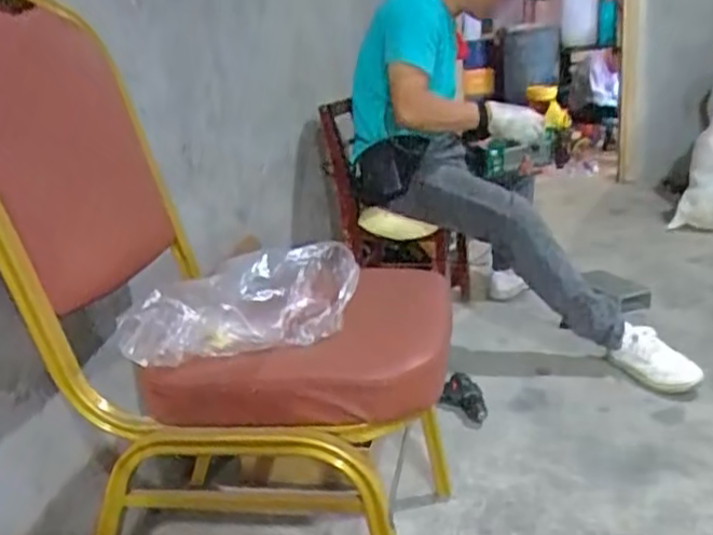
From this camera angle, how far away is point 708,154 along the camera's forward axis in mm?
2447

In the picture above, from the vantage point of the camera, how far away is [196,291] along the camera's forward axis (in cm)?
74.4

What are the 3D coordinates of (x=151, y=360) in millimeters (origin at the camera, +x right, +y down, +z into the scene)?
(-231, 105, 777)

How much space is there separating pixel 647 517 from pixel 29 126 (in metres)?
1.182

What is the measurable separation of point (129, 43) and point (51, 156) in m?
0.323

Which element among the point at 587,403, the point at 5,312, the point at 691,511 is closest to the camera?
the point at 5,312

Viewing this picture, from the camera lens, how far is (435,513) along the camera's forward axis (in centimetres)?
127.1

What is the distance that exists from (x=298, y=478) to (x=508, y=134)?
1.031 m

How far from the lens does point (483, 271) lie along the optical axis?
7.802ft

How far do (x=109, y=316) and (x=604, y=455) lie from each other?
967 millimetres

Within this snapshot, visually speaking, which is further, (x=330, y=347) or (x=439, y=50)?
(x=439, y=50)

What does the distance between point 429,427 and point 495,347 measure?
67.3 cm

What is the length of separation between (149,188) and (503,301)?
4.454 ft

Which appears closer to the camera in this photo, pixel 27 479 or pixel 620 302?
pixel 27 479

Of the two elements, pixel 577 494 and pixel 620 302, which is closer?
pixel 577 494

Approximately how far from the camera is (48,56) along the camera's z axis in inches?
36.62

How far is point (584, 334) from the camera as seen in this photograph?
1.815 m

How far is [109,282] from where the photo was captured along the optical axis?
107.6cm

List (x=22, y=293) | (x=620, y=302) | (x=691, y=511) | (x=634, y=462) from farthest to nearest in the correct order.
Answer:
(x=620, y=302), (x=634, y=462), (x=691, y=511), (x=22, y=293)

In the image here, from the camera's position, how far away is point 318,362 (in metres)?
0.817

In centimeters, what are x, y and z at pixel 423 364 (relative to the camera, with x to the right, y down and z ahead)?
(7.6, 10.9, 77.8)

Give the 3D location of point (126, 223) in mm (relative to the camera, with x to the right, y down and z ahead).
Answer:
(-348, -66, 1043)

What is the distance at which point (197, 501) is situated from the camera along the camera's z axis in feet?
2.788
